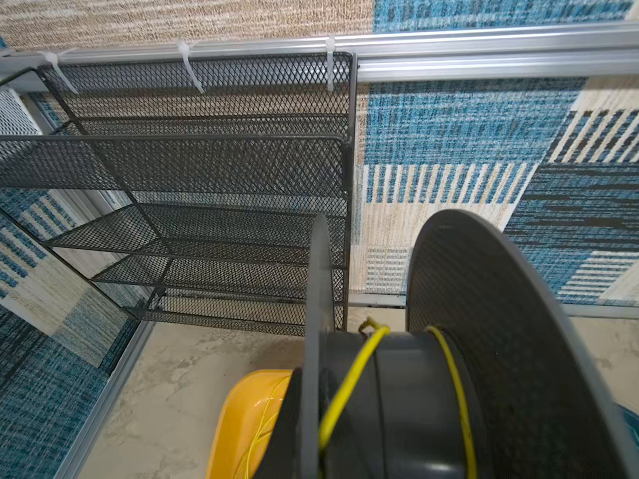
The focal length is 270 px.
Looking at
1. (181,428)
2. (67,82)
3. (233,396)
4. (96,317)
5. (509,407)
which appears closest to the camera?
(509,407)

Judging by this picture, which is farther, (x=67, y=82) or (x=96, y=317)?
(x=96, y=317)

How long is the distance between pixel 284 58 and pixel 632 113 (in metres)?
0.369

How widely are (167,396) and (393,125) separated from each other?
487 mm

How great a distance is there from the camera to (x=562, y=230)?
40.0cm

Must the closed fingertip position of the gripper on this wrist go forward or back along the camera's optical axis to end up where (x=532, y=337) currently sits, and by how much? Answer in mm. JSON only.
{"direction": "back", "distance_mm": 18}

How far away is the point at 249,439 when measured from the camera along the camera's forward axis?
1.201 feet

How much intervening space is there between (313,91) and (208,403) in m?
0.422

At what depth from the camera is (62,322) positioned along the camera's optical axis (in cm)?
40.2

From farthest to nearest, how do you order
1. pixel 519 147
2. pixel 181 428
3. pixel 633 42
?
pixel 181 428, pixel 519 147, pixel 633 42

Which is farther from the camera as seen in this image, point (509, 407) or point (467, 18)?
point (467, 18)

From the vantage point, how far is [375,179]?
0.370 meters

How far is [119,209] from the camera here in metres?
0.364

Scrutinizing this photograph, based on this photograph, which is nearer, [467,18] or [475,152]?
[467,18]

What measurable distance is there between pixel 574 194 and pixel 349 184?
37.1 cm

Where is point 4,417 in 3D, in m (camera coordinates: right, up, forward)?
(-0.398, -0.211, 0.337)

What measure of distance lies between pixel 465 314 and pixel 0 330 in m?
0.510

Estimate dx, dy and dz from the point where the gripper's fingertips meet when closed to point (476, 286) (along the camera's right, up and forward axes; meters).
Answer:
(0.063, 0.031, 0.010)

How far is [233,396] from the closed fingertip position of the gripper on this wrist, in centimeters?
31.2

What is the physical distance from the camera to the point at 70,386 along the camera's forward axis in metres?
0.419

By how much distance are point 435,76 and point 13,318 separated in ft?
1.827

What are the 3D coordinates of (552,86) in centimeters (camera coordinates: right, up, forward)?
(23.8, 14.7, 27.4)

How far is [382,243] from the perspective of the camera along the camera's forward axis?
44.9 centimetres

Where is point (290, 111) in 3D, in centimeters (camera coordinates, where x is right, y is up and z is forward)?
(-3.0, 12.1, 26.8)

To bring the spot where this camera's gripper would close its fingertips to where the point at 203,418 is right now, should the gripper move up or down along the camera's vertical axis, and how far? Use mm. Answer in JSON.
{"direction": "down", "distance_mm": 193}

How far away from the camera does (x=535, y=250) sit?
430mm

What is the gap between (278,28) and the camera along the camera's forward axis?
25.4cm
